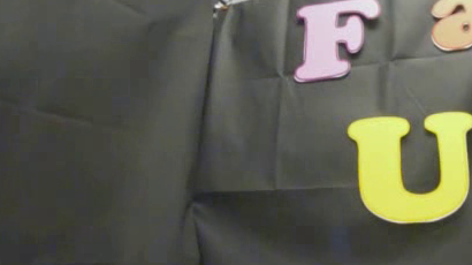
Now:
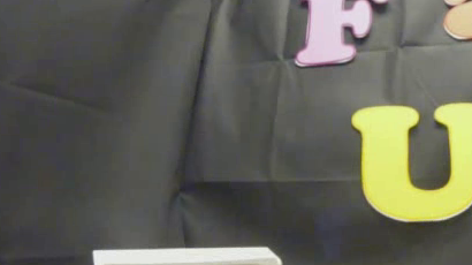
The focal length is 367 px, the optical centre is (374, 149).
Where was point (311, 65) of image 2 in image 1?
[309, 80]
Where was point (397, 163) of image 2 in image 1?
[391, 169]
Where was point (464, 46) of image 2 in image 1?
[451, 57]
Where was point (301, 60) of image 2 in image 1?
[299, 76]
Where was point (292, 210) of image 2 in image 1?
[297, 215]
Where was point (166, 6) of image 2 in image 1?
[170, 28]
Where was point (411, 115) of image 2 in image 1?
[402, 125]
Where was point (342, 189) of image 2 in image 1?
[342, 195]
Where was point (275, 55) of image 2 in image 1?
[276, 72]
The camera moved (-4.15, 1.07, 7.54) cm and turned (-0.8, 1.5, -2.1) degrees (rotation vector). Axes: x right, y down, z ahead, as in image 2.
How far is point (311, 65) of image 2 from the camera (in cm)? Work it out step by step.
Match in image 1: (309, 80)
Lens distortion: too large to triangulate
Depth ≈ 108.0 cm
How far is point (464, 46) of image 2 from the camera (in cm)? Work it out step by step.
Match in image 1: (451, 57)
Lens distortion: too large to triangulate
Depth ≈ 99.7 cm
